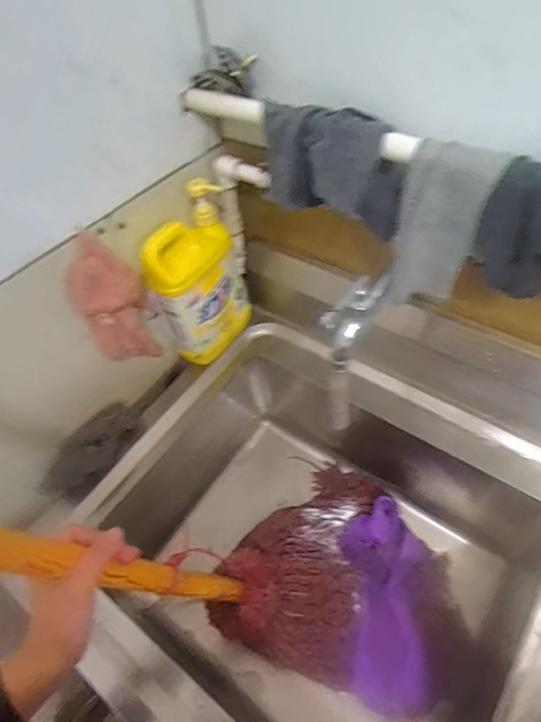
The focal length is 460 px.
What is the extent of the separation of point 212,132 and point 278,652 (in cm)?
73.0

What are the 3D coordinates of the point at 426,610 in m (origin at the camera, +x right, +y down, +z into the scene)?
(0.236, 0.378, 0.689)

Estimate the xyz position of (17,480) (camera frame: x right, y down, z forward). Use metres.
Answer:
(-0.350, 0.165, 0.628)

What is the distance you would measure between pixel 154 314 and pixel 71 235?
0.565ft

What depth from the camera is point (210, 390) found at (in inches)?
29.24

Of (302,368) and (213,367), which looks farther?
(302,368)

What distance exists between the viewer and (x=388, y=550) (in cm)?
70.1

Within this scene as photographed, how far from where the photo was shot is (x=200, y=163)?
61.9 cm

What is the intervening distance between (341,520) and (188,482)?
0.877 ft

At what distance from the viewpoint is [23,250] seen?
494mm

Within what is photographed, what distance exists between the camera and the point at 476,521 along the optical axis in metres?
0.764

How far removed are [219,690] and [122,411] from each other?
441 mm

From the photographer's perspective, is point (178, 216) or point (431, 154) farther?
point (178, 216)

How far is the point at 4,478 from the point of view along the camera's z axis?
0.614 metres

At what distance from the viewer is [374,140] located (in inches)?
17.91

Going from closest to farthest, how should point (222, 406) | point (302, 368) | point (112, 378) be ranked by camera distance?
point (112, 378) < point (222, 406) < point (302, 368)

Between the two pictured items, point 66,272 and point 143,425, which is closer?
point 66,272

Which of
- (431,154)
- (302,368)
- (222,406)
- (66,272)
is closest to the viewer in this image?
(431,154)

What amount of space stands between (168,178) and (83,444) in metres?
0.375

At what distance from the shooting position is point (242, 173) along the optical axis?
0.602 meters

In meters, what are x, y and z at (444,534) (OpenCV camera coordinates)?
(0.291, 0.291, 0.762)

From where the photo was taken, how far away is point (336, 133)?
1.512ft

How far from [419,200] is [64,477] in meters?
0.557
